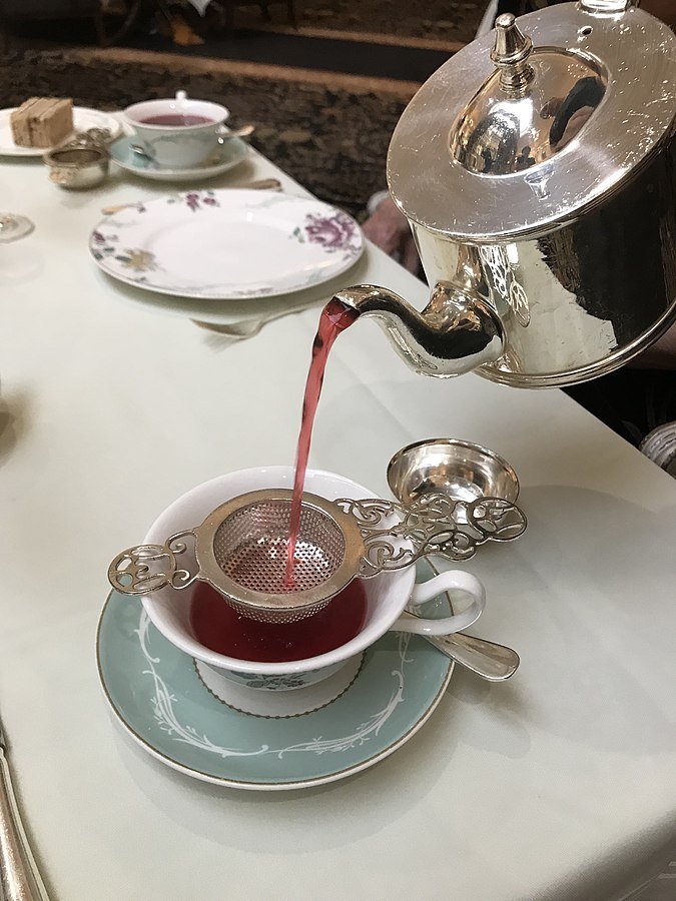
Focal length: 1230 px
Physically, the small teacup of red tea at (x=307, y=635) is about 0.123 meters in length.
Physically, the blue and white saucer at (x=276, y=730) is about 0.116 meters in length.
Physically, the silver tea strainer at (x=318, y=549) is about 0.159 meters in length.
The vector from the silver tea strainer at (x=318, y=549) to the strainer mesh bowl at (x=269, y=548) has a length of 0.020 meters.
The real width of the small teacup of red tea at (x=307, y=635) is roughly 0.082 meters.
